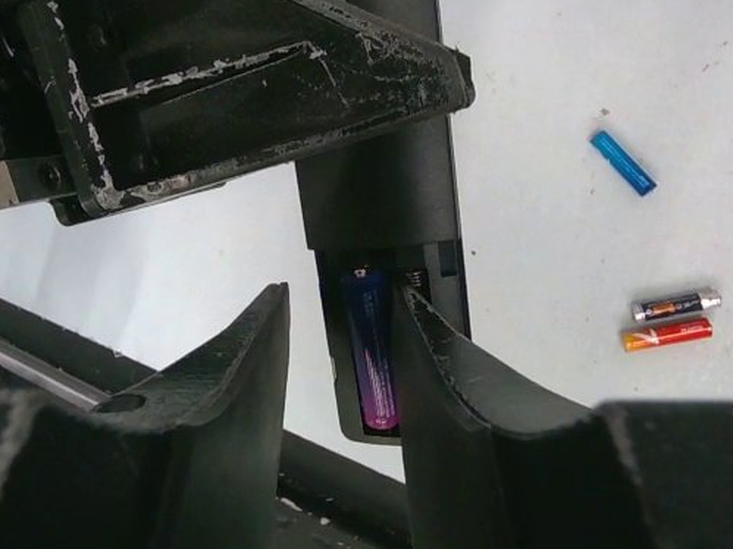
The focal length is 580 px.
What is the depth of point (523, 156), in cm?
34.5
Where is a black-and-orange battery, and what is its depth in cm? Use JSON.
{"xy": [674, 304], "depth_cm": 30.2}
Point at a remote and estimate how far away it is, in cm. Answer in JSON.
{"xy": [379, 193], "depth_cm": 13.5}
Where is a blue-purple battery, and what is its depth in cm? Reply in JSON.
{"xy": [370, 354], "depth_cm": 14.3}
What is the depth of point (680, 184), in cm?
31.4
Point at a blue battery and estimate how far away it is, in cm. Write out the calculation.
Position in the image: (623, 162)
Opposite edges: (594, 132), (649, 191)
Span in the image = sqrt((649 - 594)^2 + (191 - 132)^2) = 81 px
Actual span: about 4.4 cm
Distance from the camera = focal length * actual span / span in the image = 580 * 4.4 / 81 = 31.5 cm
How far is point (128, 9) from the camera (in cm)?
13.1
